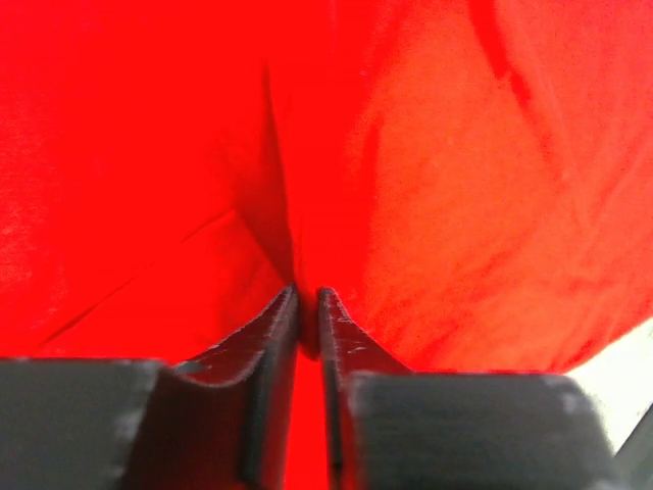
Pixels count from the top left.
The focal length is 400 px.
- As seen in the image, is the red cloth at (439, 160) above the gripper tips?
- Yes.
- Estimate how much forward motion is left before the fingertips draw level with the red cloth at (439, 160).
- 7.5 centimeters.
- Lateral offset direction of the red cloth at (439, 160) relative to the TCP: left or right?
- Right.
